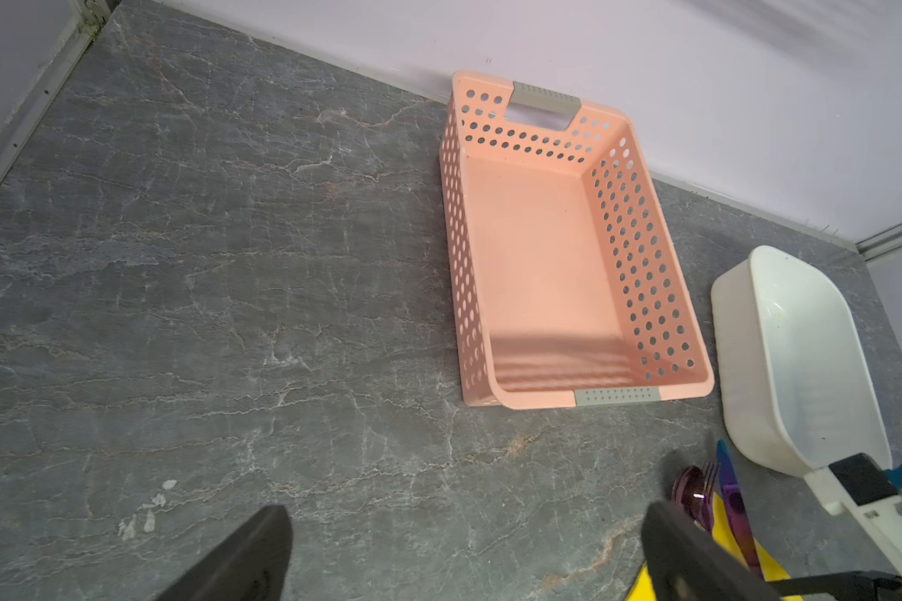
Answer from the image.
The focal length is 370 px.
the pink perforated basket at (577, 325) depth from viewpoint - 38.4 centimetres
the pink perforated basket lateral side relative to the gripper - right
left or right from the jaws to the fork - right
